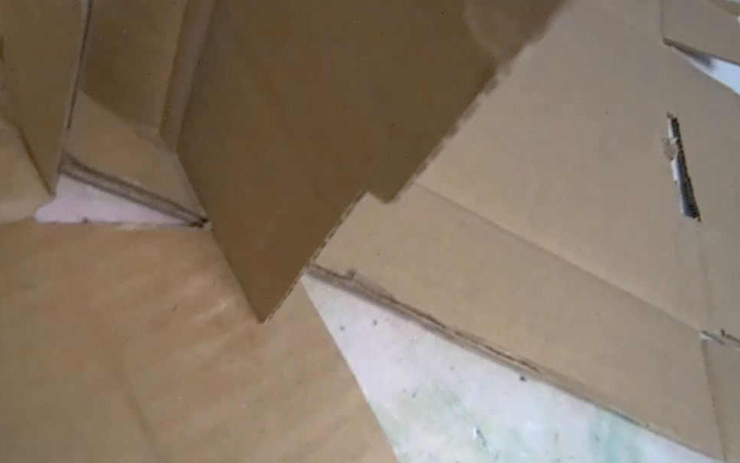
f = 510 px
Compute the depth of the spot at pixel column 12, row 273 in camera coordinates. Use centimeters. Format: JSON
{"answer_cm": 10}
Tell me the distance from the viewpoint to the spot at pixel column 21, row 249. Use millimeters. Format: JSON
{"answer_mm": 104}
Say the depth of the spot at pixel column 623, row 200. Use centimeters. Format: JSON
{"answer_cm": 23}
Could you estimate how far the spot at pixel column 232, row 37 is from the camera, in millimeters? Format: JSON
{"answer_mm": 100}
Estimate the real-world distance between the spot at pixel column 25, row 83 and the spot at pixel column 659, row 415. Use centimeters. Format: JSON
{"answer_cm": 20}
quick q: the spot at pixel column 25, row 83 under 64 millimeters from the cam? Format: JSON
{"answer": false}
